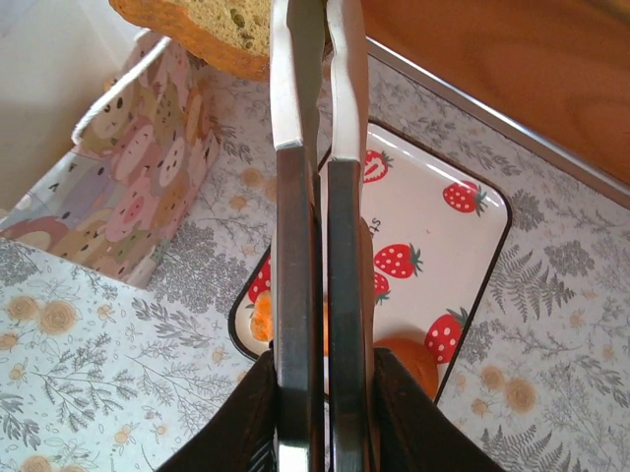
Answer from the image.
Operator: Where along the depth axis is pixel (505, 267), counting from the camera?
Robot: Approximately 20.4 inches.
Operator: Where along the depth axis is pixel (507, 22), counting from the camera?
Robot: Approximately 19.1 inches.
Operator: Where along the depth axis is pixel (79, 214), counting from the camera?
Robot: Approximately 10.3 inches.
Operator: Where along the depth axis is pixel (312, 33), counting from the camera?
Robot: Approximately 3.6 inches.
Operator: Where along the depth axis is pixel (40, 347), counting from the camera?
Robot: Approximately 17.0 inches.
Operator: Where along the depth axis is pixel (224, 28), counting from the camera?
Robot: Approximately 4.4 inches.
